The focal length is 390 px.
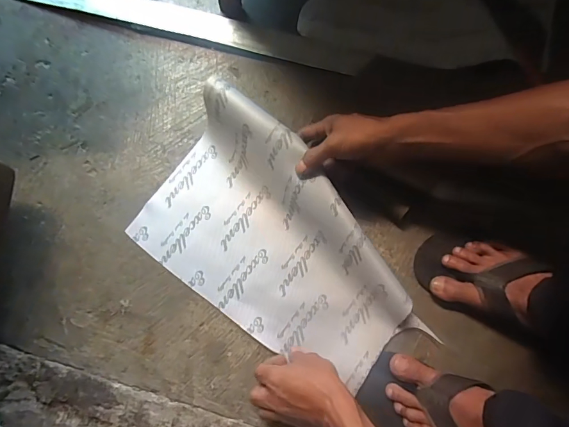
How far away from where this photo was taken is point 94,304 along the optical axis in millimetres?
564

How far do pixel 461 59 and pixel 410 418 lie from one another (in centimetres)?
52.9

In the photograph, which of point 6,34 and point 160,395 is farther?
point 6,34

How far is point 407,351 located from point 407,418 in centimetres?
8.5

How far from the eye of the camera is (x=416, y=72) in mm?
612

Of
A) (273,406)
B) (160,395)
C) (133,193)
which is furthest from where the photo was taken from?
(133,193)

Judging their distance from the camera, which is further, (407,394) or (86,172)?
(86,172)

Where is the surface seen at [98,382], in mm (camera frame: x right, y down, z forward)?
(-259, 235, 539)

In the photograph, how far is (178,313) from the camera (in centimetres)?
55.8

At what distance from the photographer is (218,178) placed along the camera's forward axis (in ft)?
1.954

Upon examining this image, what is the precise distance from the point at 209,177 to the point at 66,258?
0.243 meters

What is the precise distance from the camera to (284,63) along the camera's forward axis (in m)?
0.626

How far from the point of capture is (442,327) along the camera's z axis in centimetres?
54.6

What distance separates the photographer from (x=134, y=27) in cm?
64.3

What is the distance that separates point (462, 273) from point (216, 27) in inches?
21.18

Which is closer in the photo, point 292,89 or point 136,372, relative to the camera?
point 136,372

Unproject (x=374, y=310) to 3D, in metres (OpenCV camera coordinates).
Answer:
(0.128, 0.138, 0.548)

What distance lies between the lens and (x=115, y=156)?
0.606 m

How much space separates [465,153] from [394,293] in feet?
0.653

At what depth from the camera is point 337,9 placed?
0.659m

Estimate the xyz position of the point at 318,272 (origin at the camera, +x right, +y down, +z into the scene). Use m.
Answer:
(0.050, 0.085, 0.564)

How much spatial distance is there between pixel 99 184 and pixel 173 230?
13.9 centimetres

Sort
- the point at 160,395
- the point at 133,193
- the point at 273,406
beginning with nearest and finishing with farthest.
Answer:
the point at 273,406, the point at 160,395, the point at 133,193
